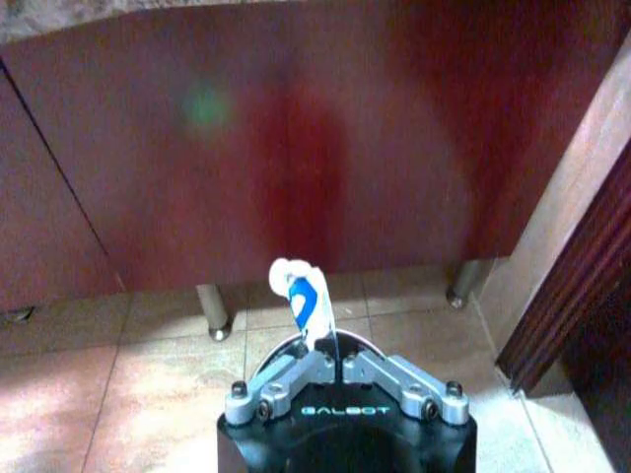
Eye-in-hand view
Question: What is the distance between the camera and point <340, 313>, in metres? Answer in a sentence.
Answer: Measured from the camera, point <340, 313> is 0.748m away.

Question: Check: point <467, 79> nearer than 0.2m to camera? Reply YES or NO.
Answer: NO

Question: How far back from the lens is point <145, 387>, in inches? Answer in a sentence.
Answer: The distance from the camera to point <145, 387> is 25.5in.

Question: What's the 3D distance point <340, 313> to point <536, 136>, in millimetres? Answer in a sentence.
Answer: Point <340, 313> and point <536, 136> are 458mm apart.

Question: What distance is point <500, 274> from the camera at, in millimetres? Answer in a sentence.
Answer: The range from the camera to point <500, 274> is 667mm.

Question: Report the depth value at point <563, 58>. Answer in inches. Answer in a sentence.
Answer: The estimated depth of point <563, 58> from the camera is 15.8in.

